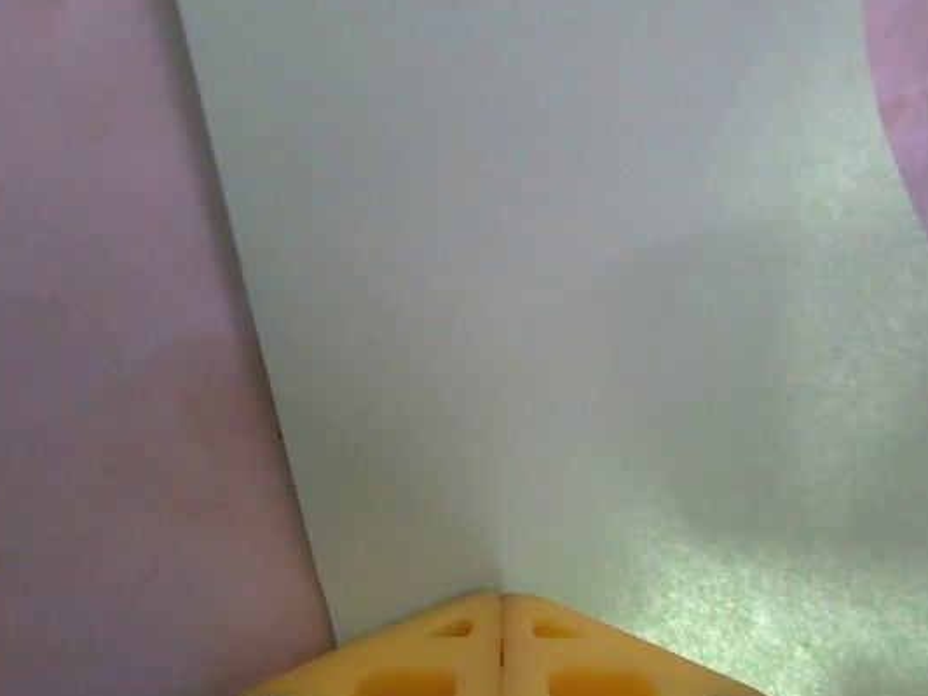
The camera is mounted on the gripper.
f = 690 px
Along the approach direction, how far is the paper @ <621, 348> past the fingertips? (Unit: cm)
approx. 1.4 centimeters
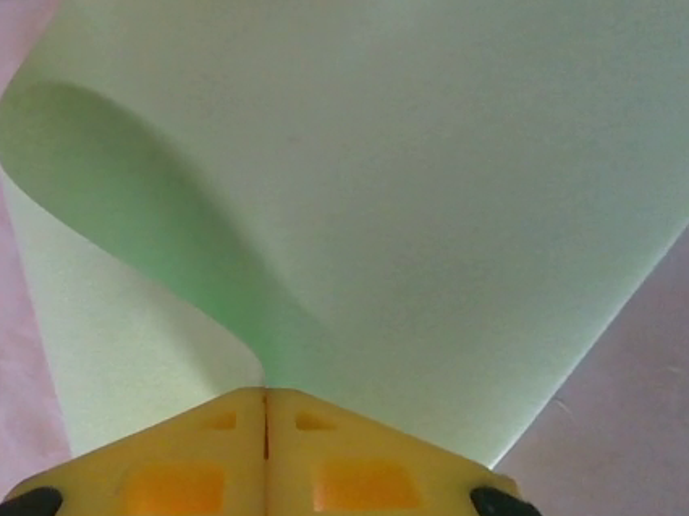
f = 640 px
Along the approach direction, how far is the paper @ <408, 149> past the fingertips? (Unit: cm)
approx. 1.1 centimeters
